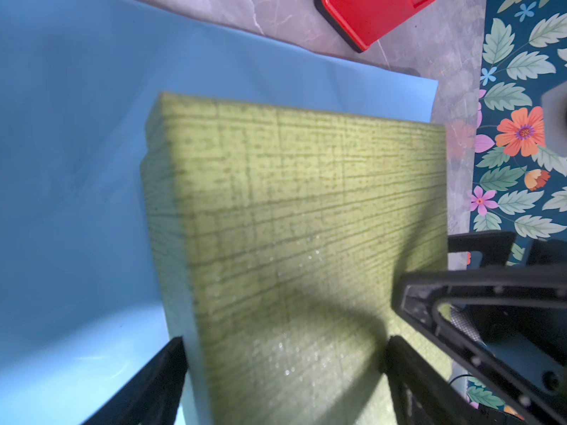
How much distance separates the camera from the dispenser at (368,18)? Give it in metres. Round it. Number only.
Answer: 0.17
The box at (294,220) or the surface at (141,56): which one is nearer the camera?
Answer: box at (294,220)
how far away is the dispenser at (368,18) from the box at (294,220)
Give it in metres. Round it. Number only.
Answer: 0.18
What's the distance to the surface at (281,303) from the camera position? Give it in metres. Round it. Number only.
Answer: 0.07
